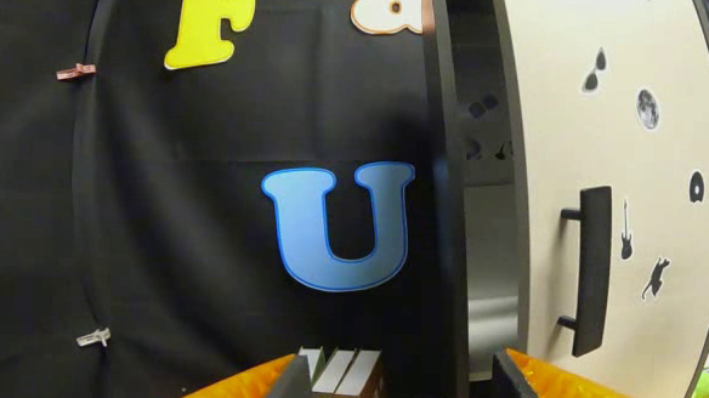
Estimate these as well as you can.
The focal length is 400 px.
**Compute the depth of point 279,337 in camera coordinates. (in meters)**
0.821 meters

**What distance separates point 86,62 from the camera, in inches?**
28.7 inches

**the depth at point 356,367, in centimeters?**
58.2 centimeters

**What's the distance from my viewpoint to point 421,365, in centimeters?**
82.9 centimeters

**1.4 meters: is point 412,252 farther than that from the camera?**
no

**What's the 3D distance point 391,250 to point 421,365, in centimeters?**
33.2 centimeters

